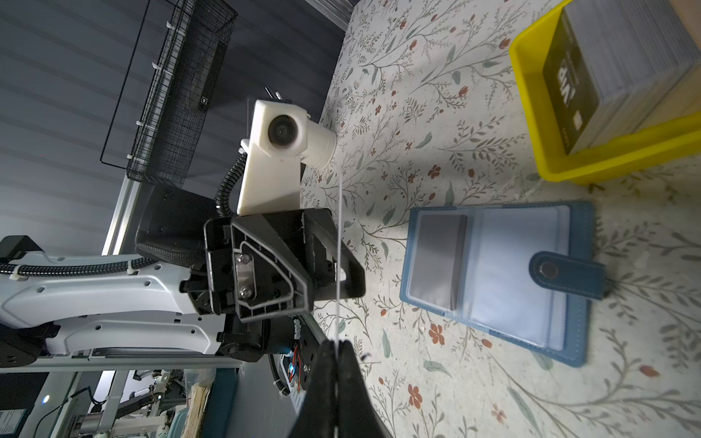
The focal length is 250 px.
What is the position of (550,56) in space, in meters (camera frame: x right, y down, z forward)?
(0.168, -0.118, 0.196)

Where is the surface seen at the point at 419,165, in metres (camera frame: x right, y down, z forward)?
(0.105, -0.061, 0.322)

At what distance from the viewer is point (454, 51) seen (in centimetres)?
31.8

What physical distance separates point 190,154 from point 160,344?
41.8cm

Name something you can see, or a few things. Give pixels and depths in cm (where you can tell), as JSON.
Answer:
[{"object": "card holder", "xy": [492, 273], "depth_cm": 20.5}, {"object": "yellow tray", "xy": [606, 158]}]

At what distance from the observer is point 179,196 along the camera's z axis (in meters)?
0.211

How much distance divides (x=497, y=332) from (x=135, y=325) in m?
0.415

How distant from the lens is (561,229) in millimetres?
177

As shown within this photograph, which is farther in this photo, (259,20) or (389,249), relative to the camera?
(259,20)

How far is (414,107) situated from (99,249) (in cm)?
72.0

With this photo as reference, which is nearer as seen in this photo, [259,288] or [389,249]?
[259,288]

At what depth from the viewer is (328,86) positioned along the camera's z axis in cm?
75.3

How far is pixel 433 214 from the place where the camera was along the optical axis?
0.271 m

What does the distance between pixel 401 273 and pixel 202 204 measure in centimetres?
22.8

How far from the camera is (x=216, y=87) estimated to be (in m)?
0.615

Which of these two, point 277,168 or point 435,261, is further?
point 435,261

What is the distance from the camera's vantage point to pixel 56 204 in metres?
0.515

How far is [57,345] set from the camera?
289 mm
